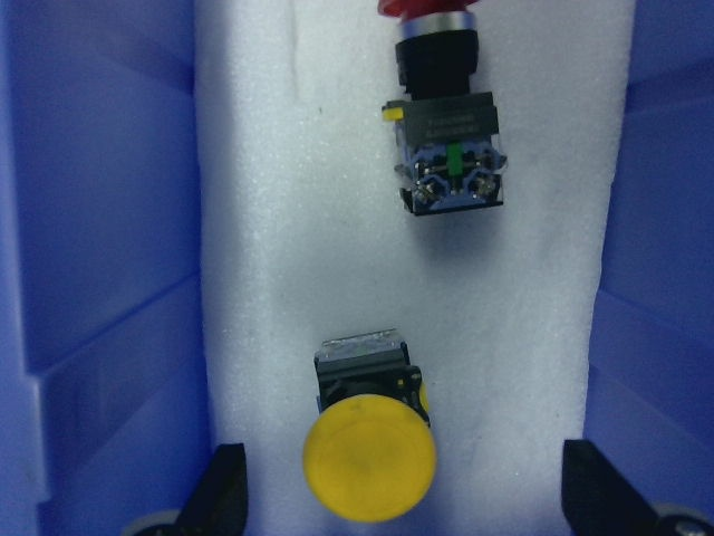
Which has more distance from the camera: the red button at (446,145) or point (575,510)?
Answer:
the red button at (446,145)
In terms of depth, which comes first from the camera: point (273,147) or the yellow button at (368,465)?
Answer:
the yellow button at (368,465)
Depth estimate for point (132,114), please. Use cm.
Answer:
about 15.5 cm
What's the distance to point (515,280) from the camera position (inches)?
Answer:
about 8.6 in
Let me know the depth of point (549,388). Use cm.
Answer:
about 22.6 cm
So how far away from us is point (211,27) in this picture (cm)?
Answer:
about 20.1 cm
